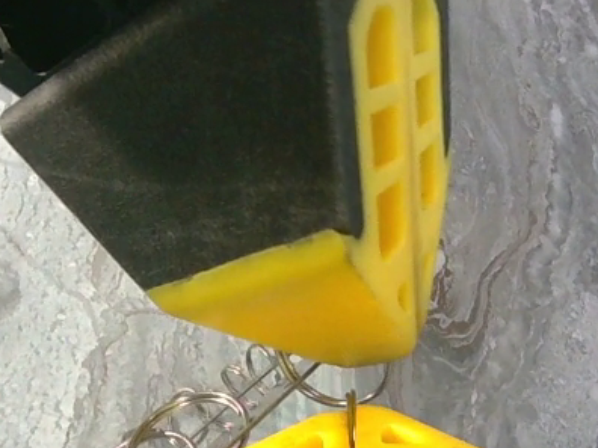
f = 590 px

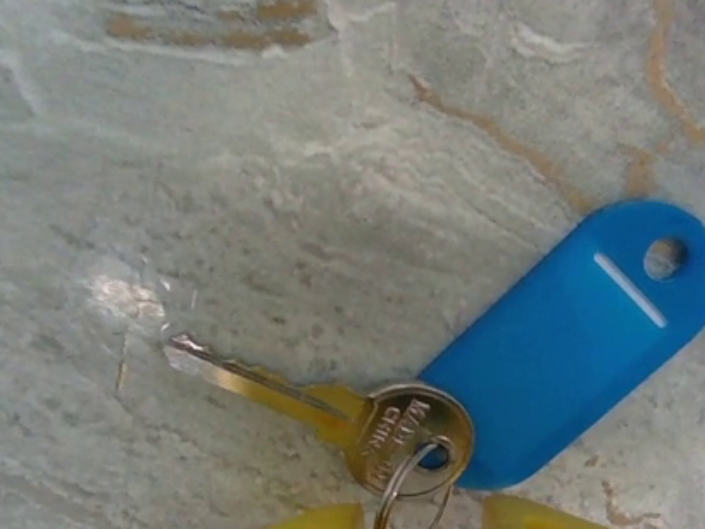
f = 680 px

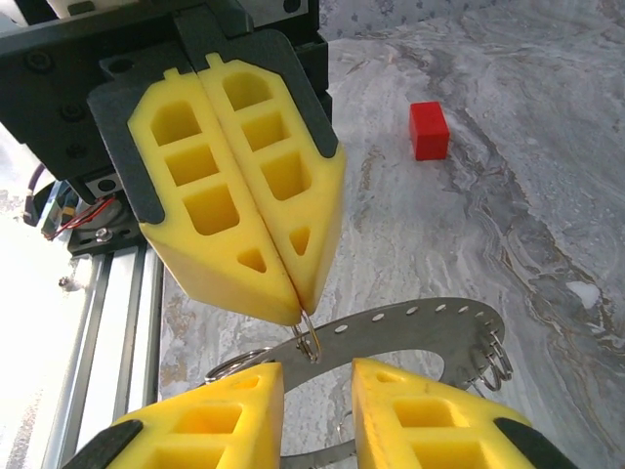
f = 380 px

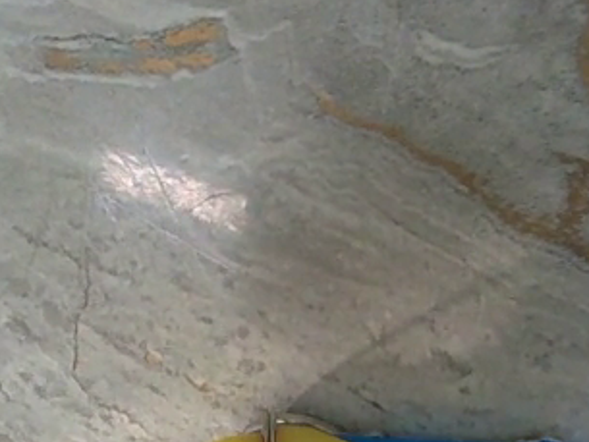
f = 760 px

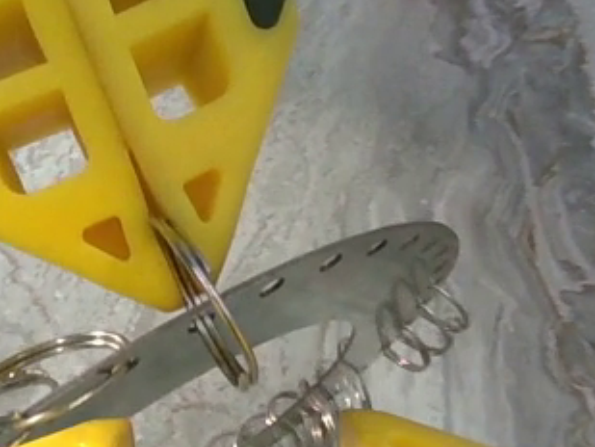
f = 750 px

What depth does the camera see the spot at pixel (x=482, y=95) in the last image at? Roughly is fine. 0.31 meters
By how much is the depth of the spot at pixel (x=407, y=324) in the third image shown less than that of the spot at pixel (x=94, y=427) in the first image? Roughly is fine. 0.11 meters
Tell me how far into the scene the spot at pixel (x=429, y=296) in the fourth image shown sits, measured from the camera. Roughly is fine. 0.09 meters
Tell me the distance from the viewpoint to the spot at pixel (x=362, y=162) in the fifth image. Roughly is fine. 0.28 meters
